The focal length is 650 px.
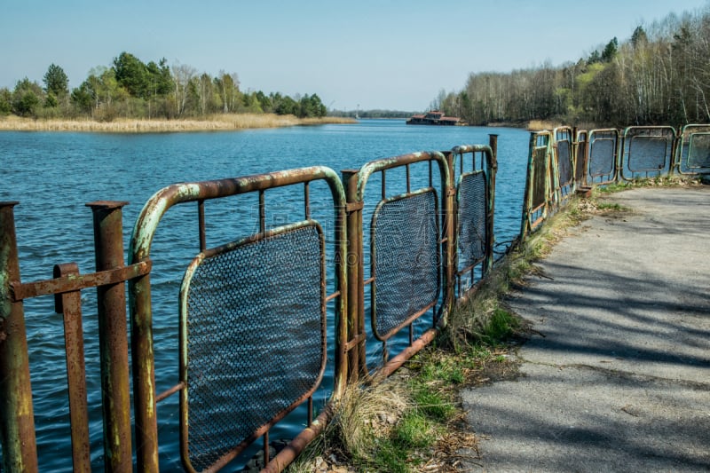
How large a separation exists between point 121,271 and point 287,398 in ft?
4.96

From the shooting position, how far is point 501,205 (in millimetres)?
20047

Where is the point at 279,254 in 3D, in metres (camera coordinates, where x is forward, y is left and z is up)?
(3.17, 0.37, -0.09)

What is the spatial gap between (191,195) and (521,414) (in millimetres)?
2452

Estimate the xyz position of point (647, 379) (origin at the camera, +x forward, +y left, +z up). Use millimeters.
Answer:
(4332, -1963, -959)

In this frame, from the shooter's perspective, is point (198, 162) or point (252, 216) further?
point (198, 162)

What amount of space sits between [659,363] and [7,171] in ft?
101

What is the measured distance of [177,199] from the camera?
2441 mm

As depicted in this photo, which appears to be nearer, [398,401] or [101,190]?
[398,401]

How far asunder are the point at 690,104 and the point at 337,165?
3570 centimetres

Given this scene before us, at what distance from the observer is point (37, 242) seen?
1406 cm

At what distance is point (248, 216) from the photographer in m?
16.8

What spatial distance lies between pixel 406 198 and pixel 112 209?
8.51ft

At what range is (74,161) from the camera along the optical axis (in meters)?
36.1

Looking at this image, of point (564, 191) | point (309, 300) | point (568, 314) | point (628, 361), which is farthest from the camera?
point (564, 191)

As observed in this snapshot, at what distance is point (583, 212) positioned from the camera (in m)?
11.1

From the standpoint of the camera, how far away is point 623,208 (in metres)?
11.5

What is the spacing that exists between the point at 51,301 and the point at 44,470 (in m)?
4.82

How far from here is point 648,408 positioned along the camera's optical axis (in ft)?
12.8

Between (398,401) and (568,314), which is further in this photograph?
(568,314)

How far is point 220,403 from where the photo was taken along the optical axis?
2.83 metres

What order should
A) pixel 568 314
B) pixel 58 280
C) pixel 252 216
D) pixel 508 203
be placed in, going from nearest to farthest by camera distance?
pixel 58 280
pixel 568 314
pixel 252 216
pixel 508 203

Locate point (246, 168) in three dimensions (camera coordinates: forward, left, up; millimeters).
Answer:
(34469, 5806, 3649)
